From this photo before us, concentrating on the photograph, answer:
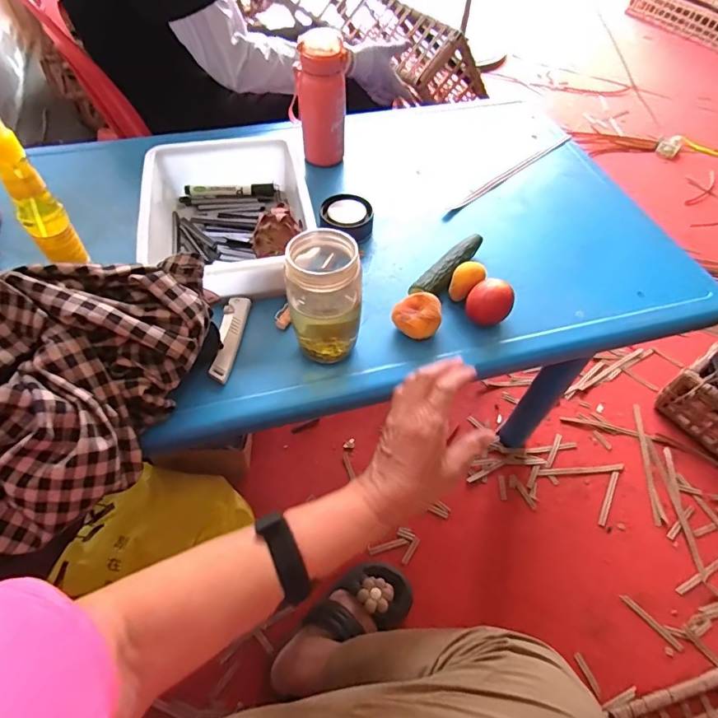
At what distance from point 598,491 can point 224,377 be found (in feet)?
2.76

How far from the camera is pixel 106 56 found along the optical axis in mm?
798

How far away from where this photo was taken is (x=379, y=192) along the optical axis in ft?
2.37

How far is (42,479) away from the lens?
349 mm

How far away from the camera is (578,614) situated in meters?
0.84

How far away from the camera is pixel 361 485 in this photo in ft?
1.34

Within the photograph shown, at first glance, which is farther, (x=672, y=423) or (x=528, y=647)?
(x=672, y=423)

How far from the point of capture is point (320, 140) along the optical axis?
71.3 centimetres

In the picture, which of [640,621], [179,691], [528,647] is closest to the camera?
[528,647]

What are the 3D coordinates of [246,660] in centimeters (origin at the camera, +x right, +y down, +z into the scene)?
(-18.4, 49.4, 75.3)

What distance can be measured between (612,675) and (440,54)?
1.19m

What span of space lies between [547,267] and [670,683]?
0.75 metres

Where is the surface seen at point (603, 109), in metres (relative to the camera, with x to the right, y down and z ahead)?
(0.995, -1.018, 1.873)

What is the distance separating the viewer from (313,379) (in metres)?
0.52

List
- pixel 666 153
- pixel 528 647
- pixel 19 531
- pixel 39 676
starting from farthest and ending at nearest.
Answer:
pixel 666 153, pixel 528 647, pixel 19 531, pixel 39 676

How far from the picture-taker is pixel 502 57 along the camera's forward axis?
206.8 centimetres

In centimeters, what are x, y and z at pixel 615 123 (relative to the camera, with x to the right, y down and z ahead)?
(100.8, -92.7, 180.6)

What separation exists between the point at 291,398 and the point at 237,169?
1.264ft

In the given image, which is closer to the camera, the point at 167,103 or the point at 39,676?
the point at 39,676

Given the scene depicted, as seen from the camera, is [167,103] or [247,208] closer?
[247,208]

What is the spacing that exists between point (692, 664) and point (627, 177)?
58.34 inches

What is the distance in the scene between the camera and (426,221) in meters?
0.69

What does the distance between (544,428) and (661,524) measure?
0.28m
